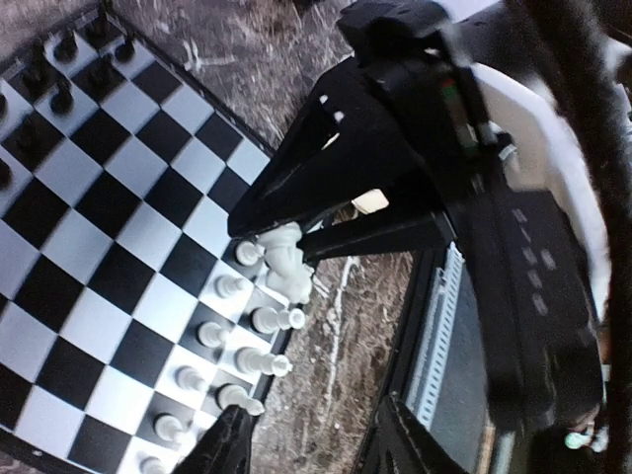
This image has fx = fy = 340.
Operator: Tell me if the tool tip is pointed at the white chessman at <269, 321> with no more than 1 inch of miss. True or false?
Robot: False
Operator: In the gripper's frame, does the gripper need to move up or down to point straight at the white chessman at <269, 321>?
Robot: down
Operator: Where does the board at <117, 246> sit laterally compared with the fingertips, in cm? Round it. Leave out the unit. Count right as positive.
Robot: -11
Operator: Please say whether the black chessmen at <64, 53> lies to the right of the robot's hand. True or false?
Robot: False
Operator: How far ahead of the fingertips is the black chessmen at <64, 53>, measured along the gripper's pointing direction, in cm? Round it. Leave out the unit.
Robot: 13
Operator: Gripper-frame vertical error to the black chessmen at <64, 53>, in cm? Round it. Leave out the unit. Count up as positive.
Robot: 13
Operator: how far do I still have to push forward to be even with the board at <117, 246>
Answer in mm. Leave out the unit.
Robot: 95
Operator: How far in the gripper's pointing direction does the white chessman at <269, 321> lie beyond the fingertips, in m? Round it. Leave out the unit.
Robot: 0.12
